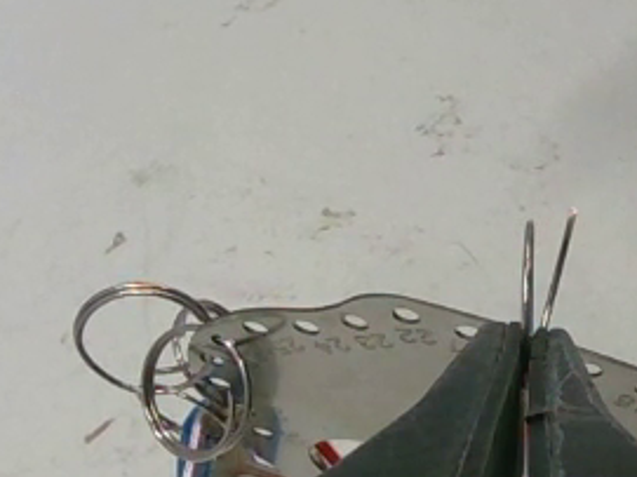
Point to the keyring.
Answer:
(527,273)

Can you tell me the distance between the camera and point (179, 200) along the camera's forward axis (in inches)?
19.03

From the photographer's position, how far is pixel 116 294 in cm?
45.3

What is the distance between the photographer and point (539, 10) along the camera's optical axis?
1.634 feet

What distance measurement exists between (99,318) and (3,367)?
41 mm

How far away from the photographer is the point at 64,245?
48.6 centimetres

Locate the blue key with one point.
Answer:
(203,475)

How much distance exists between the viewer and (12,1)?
612 mm

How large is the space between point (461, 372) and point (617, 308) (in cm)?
28.3

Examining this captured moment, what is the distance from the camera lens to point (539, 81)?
0.468 meters

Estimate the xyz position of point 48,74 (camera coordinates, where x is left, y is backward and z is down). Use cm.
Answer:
(13.2, -56.5, -8.4)

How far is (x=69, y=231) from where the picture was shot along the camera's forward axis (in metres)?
0.491

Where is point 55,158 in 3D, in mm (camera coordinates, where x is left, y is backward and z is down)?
(119, -523, -38)

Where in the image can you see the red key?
(325, 454)

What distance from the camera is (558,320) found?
389 mm
